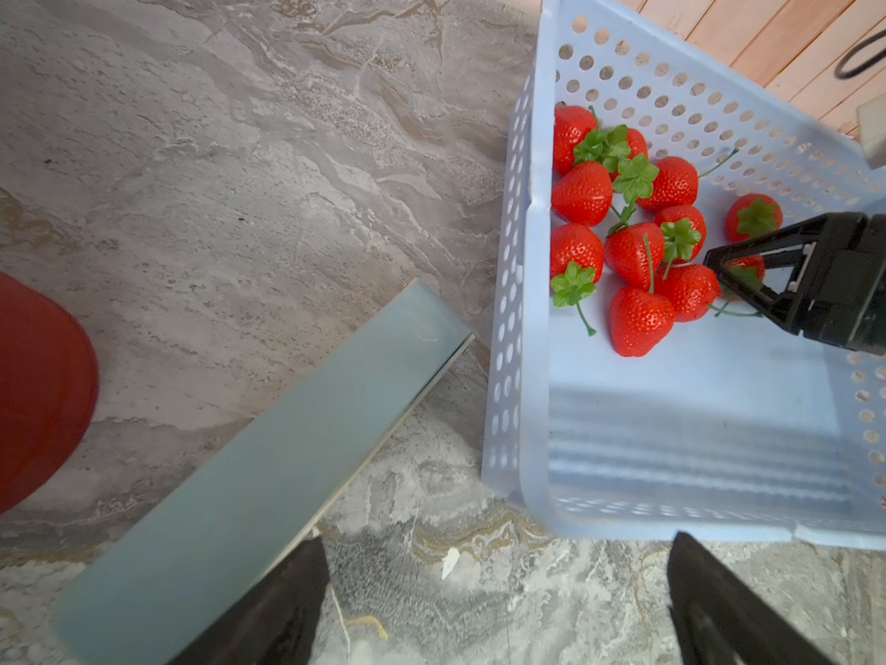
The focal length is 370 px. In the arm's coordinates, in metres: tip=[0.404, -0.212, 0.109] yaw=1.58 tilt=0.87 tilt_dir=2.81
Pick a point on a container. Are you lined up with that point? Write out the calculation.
Container: at (754, 433)
Going straight down, the gripper lands at: (424, 518)
Gap right in the picture ≈ 0.235 m
Gap up in the picture ≈ 0.046 m
Picture right, in the arm's axes = (cos(yaw), sin(yaw)) = (cos(1.58), sin(1.58)) = (-0.009, 1.000)
Picture up, in the arm's axes = (-sin(yaw), cos(yaw)) = (-1.000, -0.009)
Move = gap right × picture right + gap up × picture up = 0.235 × (-0.009, 1.000) + 0.046 × (-1.000, -0.009) = (-0.048, 0.235) m
Target = tip + move = (0.404, -0.212) + (-0.048, 0.235) = (0.356, 0.023) m
Distance to move = √((-0.048)² + 0.235²) = 0.240 m
Lined up (within 0.02 m)? 0.240 ≥ 0.02, so no
